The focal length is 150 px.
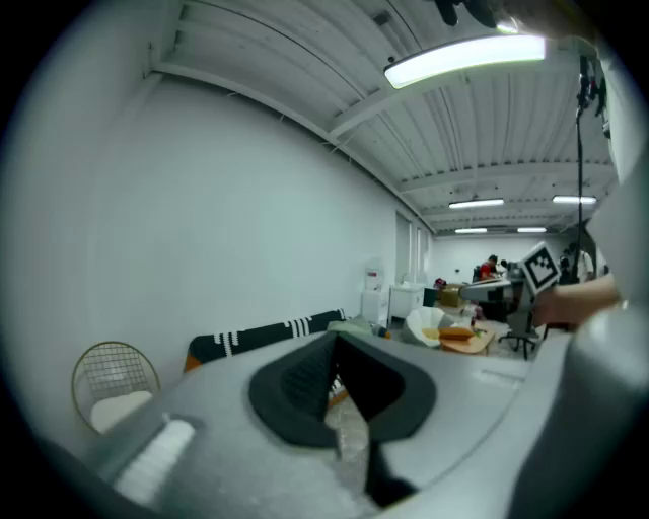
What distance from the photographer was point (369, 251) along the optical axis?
2574 mm

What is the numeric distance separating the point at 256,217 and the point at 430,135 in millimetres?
2494

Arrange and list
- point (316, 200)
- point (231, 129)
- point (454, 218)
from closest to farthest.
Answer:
1. point (231, 129)
2. point (316, 200)
3. point (454, 218)

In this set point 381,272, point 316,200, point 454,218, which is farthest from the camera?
point 454,218

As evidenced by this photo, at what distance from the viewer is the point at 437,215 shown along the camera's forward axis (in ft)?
13.58

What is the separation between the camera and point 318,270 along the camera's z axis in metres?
1.84

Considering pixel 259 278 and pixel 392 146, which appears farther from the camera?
pixel 392 146

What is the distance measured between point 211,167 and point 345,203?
5.529 feet

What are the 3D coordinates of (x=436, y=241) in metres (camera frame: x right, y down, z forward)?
(4.607, -0.750, 5.874)

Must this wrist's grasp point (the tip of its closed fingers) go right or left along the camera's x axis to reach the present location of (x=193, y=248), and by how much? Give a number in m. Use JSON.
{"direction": "left", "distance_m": 1.086}

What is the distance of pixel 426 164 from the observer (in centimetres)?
223.1

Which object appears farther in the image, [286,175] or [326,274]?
[326,274]

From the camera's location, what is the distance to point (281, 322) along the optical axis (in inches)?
58.60

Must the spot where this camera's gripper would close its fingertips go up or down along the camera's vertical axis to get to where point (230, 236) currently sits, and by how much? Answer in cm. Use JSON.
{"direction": "up", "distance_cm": 24.6}

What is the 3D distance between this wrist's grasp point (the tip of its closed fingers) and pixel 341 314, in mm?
2108

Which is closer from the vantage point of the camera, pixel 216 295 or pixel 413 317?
pixel 216 295

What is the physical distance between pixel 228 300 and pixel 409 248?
4.41 m

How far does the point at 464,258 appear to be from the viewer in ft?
16.65

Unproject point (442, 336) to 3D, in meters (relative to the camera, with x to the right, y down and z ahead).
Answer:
(1.322, 0.913, 1.459)

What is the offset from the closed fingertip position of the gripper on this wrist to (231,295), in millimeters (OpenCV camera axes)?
(-872, 267, 1075)

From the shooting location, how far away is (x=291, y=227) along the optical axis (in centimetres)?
158.5

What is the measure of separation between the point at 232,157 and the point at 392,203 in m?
3.16

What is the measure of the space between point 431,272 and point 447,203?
3.37m

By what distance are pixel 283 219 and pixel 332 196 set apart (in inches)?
31.86

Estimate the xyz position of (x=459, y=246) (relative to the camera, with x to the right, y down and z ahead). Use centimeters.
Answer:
(534.7, -50.3, 522.8)

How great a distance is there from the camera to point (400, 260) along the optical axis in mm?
3684

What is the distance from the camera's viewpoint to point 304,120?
137.1 cm
